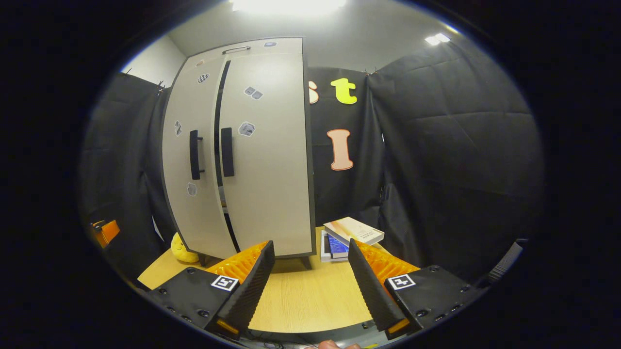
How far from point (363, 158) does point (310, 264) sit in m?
0.81

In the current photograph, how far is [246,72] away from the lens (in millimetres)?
323

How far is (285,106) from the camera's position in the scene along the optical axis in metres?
0.38

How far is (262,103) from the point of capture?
13.90 inches

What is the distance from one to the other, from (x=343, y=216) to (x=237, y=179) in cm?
82.7

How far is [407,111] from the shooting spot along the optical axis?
0.69 m

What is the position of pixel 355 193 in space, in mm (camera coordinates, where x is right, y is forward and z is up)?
(305, 1032, -118)

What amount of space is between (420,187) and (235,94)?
0.96 meters

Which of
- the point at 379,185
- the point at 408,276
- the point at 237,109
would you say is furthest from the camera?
the point at 379,185

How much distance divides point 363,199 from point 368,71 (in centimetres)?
125.4

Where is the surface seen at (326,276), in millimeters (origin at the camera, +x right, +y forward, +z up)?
(56, 464, -411)

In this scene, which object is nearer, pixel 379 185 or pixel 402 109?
pixel 402 109

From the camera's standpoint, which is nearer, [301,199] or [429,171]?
[301,199]

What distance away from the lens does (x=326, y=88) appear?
3.061 ft

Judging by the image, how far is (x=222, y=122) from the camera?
1.078ft

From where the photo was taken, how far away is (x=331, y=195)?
963mm

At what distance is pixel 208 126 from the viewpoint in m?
0.32

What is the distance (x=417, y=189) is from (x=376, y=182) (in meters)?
0.32

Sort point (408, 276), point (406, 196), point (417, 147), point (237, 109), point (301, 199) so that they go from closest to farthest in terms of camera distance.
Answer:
point (408, 276) → point (237, 109) → point (301, 199) → point (417, 147) → point (406, 196)

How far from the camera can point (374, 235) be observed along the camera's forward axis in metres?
0.58

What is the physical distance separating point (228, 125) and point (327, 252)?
630 millimetres

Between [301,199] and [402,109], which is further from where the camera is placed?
[402,109]

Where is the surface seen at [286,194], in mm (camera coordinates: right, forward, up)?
(-65, 412, -51)
